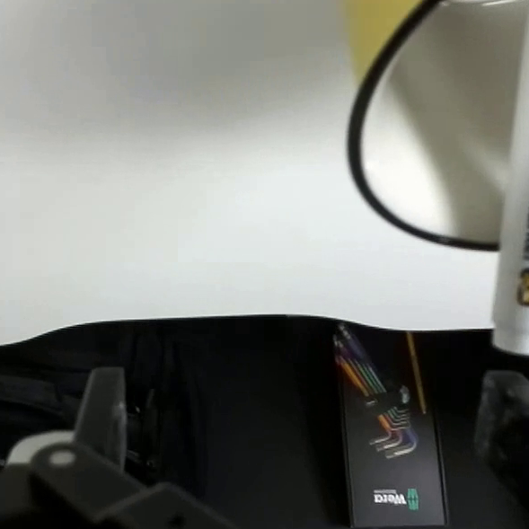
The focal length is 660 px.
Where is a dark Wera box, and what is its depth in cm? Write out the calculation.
Location: (387, 417)
Edges: (343, 429), (433, 420)
Span in pixels = sqrt((433 - 343)^2 + (429 - 420)^2) = 90 px
True span ≈ 9.2 cm
Depth = focal length * true span / span in pixels = 660 * 9.2 / 90 = 67.5 cm
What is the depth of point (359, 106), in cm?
11.9
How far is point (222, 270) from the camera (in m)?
0.341
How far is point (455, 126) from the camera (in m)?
0.156
